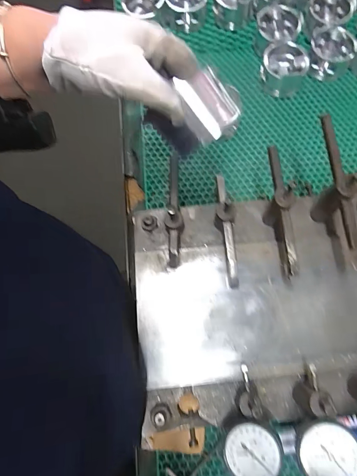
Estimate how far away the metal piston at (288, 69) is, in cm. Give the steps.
Edges: (285, 41), (285, 97)
Physical size ≈ 10.2 cm
Size in pixels = 97 − 41 = 56 px
Focal length ≈ 300 px
Distance from the camera = focal length × physical size ÷ size in pixels = 300 × 10.2 ÷ 56 = 54.6 cm
